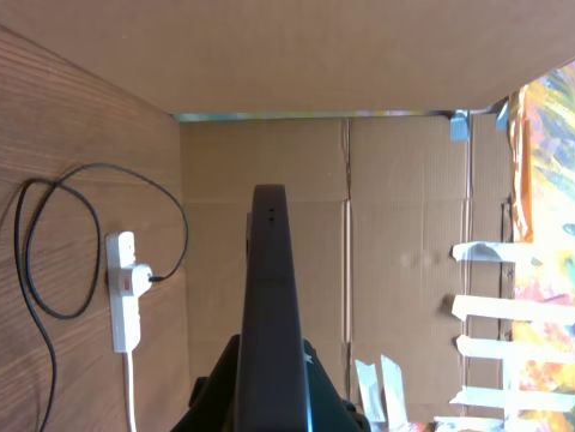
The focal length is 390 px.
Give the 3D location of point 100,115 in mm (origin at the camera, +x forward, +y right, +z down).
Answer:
(627, -308, -164)

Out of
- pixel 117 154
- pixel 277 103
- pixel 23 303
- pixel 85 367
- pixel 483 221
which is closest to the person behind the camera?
pixel 23 303

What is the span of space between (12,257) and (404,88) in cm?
68.5

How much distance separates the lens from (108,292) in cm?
64.4

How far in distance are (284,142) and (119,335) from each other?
602 millimetres

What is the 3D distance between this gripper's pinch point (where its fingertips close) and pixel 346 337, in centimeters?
100.2

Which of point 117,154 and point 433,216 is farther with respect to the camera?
point 433,216

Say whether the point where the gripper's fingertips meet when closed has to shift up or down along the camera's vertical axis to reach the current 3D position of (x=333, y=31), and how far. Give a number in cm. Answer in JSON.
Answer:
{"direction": "up", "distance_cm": 26.1}

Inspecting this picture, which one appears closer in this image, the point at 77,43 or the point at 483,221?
the point at 77,43

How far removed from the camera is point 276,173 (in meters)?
1.022

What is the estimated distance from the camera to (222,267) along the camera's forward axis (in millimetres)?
1053

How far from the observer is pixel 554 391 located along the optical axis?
3.348 feet

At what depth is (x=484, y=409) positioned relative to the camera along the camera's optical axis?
1035 mm

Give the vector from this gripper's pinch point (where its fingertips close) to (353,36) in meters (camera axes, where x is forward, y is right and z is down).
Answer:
(0.400, 0.088, -0.261)

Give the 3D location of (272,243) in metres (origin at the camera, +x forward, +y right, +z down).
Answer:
(0.106, -0.004, 0.007)

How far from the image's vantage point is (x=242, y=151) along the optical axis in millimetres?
1025

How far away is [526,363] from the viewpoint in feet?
3.340

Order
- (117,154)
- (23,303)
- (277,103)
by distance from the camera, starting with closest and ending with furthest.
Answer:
(23,303)
(117,154)
(277,103)

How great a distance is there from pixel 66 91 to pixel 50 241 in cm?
21.2

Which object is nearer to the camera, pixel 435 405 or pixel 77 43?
pixel 77 43

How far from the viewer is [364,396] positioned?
3.444 ft

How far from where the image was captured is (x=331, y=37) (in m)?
0.497

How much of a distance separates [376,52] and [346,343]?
75.3 cm

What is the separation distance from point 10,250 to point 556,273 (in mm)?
1147

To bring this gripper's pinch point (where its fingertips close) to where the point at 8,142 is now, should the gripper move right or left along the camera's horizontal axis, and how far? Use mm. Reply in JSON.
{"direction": "left", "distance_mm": 313}

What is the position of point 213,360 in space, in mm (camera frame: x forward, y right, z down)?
(1069, -205, 399)

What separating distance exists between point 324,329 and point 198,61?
745 millimetres
